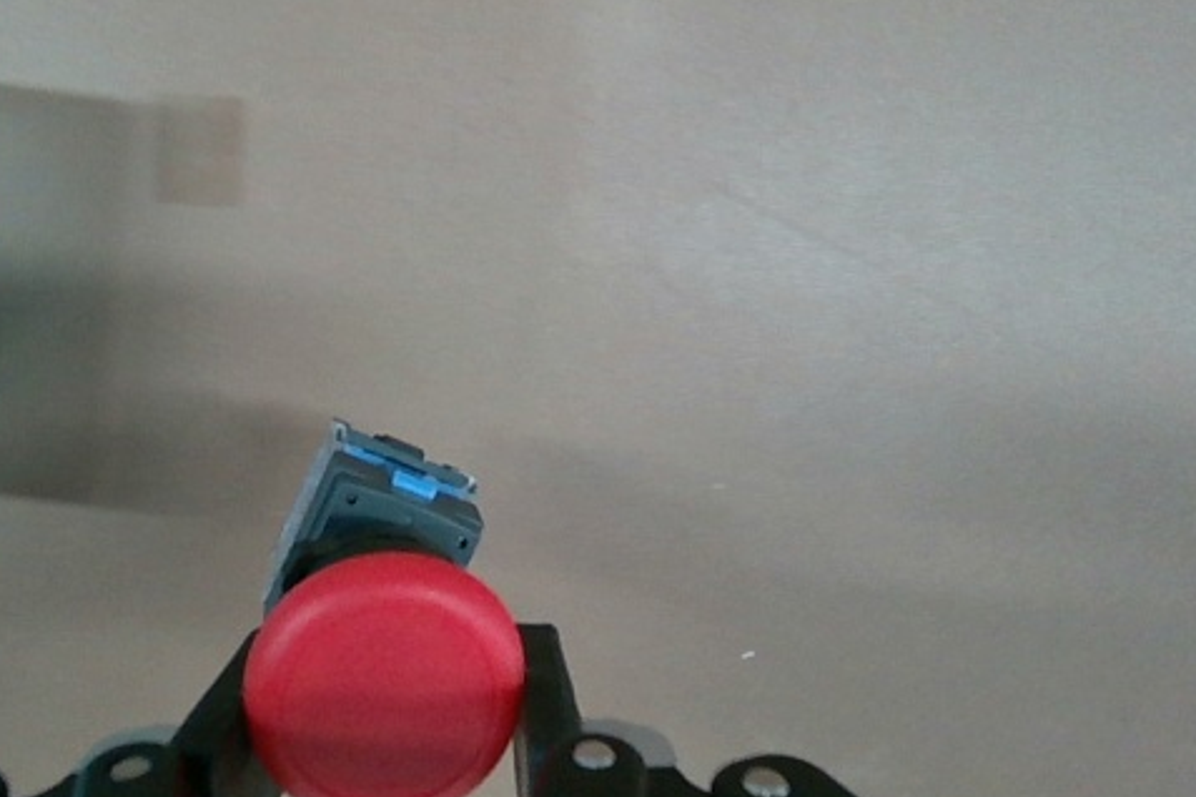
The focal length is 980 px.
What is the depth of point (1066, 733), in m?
0.291
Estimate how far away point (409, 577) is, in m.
0.134
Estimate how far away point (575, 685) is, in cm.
28.1
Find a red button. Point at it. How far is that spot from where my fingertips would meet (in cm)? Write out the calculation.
Where the fingertips would meet: pixel (400, 681), depth ~ 16.4 cm
Red button: pixel (384, 677), depth ~ 13.3 cm
Forward = object depth - fingertip depth = 13.3 - 16.4 = -3.1 cm
Right of the fingertips ~ 0.0 cm
Down from the fingertips ~ -1.2 cm
Distance = sqrt(forward**2 + right**2 + down**2) = sqrt((-3.1)**2 + 0.0**2 + (-1.2)**2) = 3.3 cm
